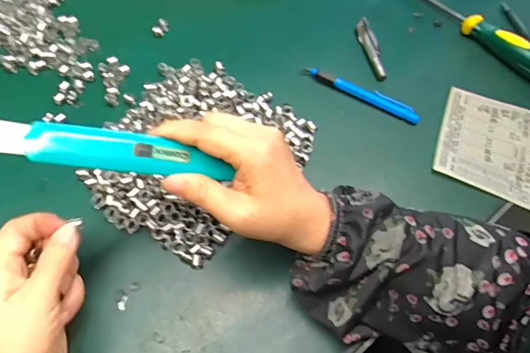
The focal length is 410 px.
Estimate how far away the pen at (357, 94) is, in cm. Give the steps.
Opposite edges: (309, 69), (419, 121)
Real span across the line of sight ≈ 12.4 cm
Span in pixels = √((419 − 309)² + (121 − 69)²) = 122 px
Distance = focal length × real span / span in pixels = 410 × 12.4 / 122 = 41.7 cm
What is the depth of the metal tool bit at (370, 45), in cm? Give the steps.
Opposite edges: (358, 21), (386, 78)
Real span across the line of sight ≈ 7.0 cm
Span in pixels = √((386 − 358)² + (78 − 21)²) = 64 px
Distance = focal length × real span / span in pixels = 410 × 7.0 / 64 = 44.8 cm
